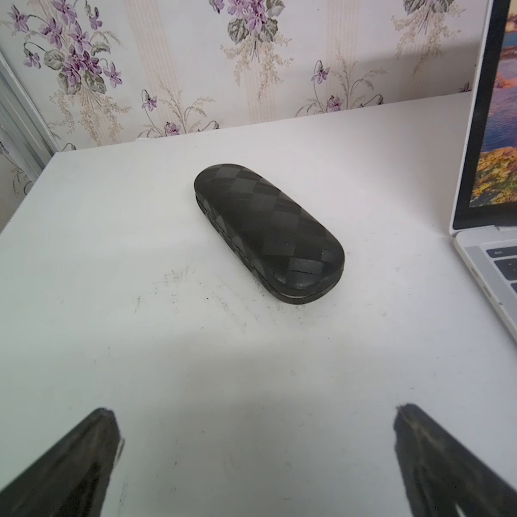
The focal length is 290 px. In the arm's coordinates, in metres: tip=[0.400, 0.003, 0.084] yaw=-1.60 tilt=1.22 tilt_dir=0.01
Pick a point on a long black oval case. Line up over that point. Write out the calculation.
Long black oval case: at (291, 253)
Where the gripper would land: (274, 465)
Gap right in the image: about 0.019 m
Gap up in the image: about 0.104 m
Image right, in the arm's axes = (cos(yaw), sin(yaw)) = (cos(-1.60), sin(-1.60)) = (-0.029, -1.000)
Image up, in the arm's axes = (-sin(yaw), cos(yaw)) = (1.000, -0.029)
Move = gap right * image right + gap up * image up = 0.019 * (-0.029, -1.000) + 0.104 * (1.000, -0.029) = (0.103, -0.022) m
Goal = tip + move = (0.400, 0.003) + (0.103, -0.022) = (0.503, -0.019) m
Distance to move = sqrt(0.103^2 + (-0.022)^2) = 0.105 m
Lined up already (within 0.02 m)? 0.105 >= 0.02, so no
